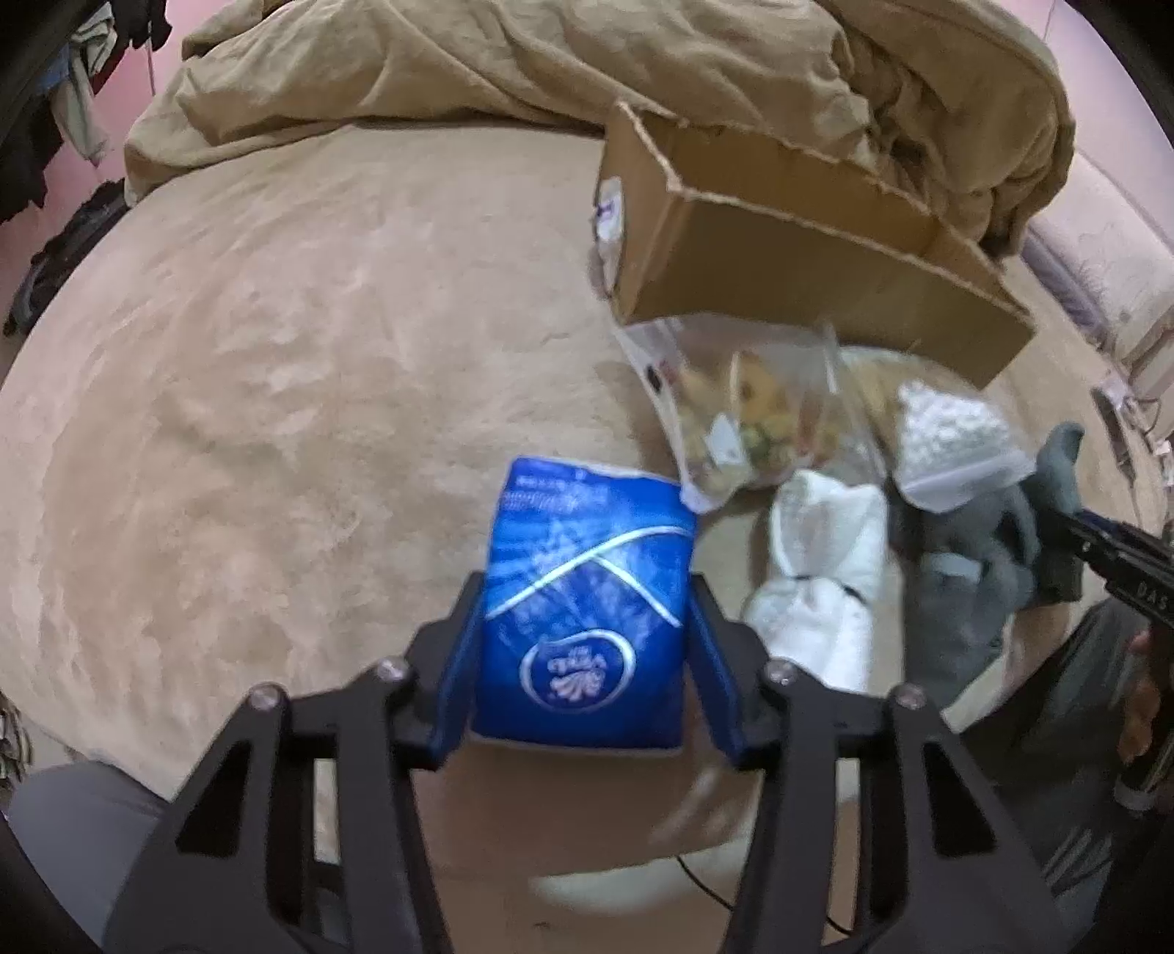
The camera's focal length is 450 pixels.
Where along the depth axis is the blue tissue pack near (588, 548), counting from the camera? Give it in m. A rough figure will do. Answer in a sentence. The blue tissue pack near (588, 548) lies at roughly 0.11 m from the camera.
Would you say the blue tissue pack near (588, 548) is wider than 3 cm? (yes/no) Yes
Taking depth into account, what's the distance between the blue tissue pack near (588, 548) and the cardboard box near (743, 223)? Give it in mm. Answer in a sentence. The distance of the blue tissue pack near (588, 548) from the cardboard box near (743, 223) is about 106 mm.
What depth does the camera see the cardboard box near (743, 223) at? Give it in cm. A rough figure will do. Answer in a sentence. The cardboard box near (743, 223) lies at roughly 12 cm from the camera.
